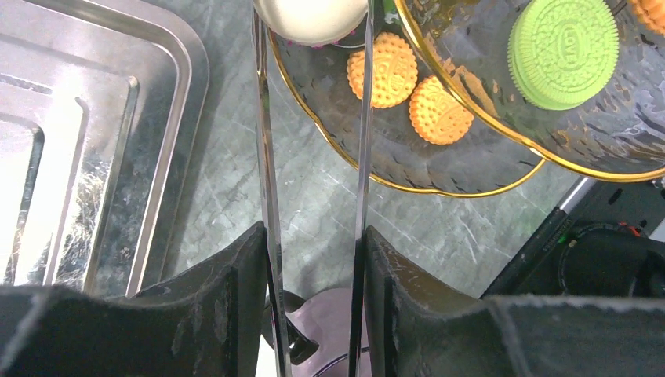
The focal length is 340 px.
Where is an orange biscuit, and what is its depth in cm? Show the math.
Pixel: (441, 119)
Endpoints: (414, 92), (459, 138)
Size in the image = √((459 − 414)² + (138 − 92)²) = 64 px
Physical size ≈ 4.6 cm
Depth = focal length × physical size / size in the image = 340 × 4.6 / 64 = 24.4 cm
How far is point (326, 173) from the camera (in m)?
0.24
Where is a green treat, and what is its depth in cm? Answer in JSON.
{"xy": [564, 34], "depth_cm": 12.5}
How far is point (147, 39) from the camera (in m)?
0.21
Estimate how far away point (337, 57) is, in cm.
22.7
